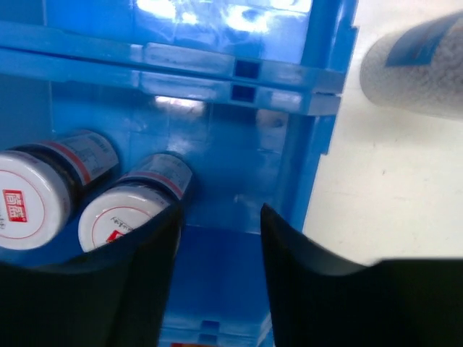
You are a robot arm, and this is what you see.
How far ahead of the fingertips is the blue-and-white label located at (414, 50), measured along the gripper's pointing direction? approx. 0.079 metres
Euclidean distance, fingertips → the blue bin located at (253, 130)? approx. 0.113 metres
Please report the distance between the fingertips and the bottle located at (47, 176). approx. 0.103 metres
Gripper needs to go left or right to reach the blue-and-white label located at (414, 50)? right
